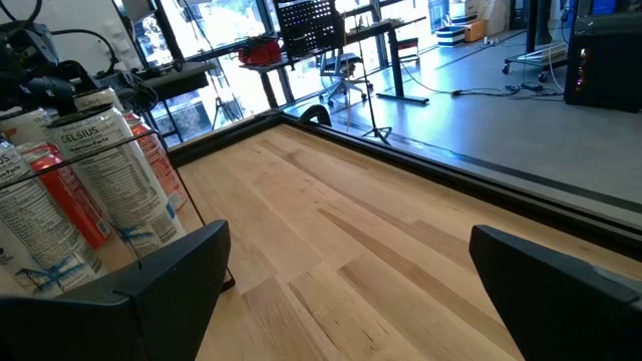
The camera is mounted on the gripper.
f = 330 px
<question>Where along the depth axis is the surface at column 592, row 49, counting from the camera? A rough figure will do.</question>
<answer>approximately 2.3 meters</answer>
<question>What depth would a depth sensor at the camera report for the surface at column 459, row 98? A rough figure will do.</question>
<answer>approximately 3.1 meters</answer>
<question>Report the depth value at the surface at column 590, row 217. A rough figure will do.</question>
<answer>approximately 0.3 meters</answer>
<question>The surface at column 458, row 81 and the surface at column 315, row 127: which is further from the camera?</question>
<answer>the surface at column 458, row 81</answer>
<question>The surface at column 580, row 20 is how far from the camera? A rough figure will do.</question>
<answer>approximately 2.3 meters</answer>
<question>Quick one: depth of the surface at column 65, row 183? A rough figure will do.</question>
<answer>approximately 0.4 meters</answer>
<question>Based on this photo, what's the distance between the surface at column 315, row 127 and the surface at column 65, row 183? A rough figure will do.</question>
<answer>approximately 0.4 meters</answer>
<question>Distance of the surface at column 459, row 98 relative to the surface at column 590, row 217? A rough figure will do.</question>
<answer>approximately 3.1 meters</answer>
